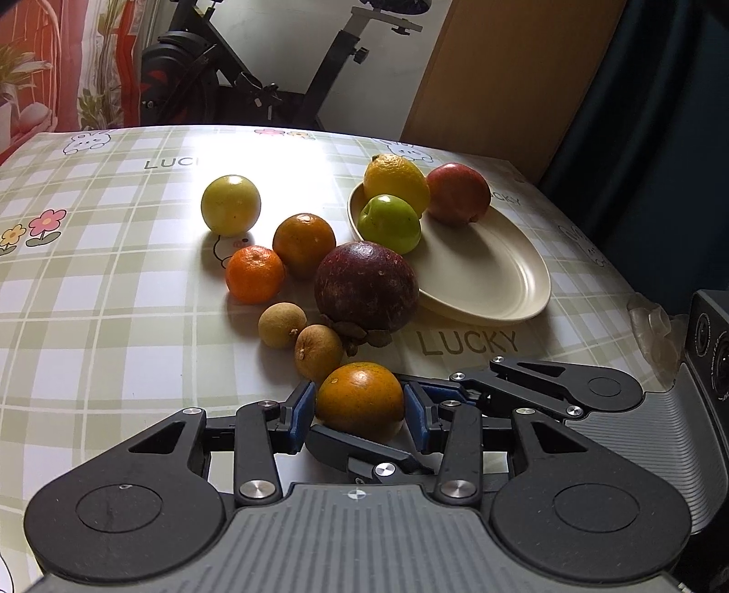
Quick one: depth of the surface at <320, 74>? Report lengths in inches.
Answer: 32.1 inches
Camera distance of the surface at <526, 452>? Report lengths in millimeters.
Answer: 70 millimeters
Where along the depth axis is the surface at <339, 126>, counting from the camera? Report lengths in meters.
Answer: 1.240 meters
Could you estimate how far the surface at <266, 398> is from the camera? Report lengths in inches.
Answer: 6.6 inches
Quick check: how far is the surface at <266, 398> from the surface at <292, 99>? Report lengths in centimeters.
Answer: 100.2 centimeters
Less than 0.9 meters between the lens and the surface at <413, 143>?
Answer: yes
